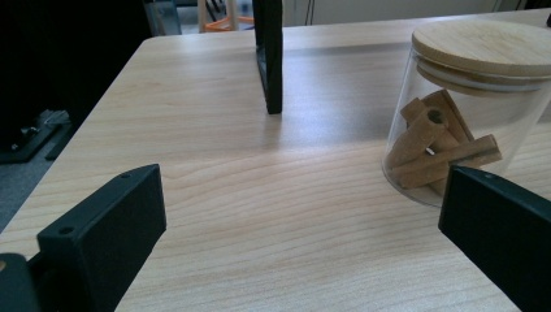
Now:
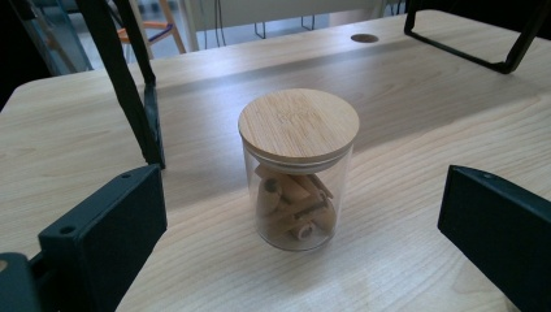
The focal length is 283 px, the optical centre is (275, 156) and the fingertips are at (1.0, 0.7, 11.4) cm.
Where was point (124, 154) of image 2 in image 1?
[238, 97]
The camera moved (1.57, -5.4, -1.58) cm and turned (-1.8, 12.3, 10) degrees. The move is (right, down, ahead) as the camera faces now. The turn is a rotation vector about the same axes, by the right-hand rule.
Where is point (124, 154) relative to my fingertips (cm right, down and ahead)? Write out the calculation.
Match in image 1: (238, 97)
Lens distortion: small
With the camera's turn undone = (238, 97) rotated by (1.8, -12.3, -10) degrees = (162, 97)
Shift in y = 97 - 154 = -57 px
Pixels from centre = 97 - 156 = -59 px
Depth = (focal length * move down - pixels from centre * move ahead) / shift = (283 * (-5.4) - (-59) * (-1.58)) / (-57) = (-1528.2 - 93.22) / (-57) = -1621.42 / (-57) = 28.4 cm
Right of the camera = (x - centre x) * depth / focal length = (124 - 275) * 28.4 / 283 = -15.2 cm
Down from the camera = (y - centre y) * depth / focal length = (154 - 156) * 28.4 / 283 = -0.2 cm
Offset = (right, down, depth) - fingertips = (-15.2, -0.2, 28.4) - (1.0, 0.7, 11.4) = (-16.2, -0.9, 17.0) cm
Between the fingers? no
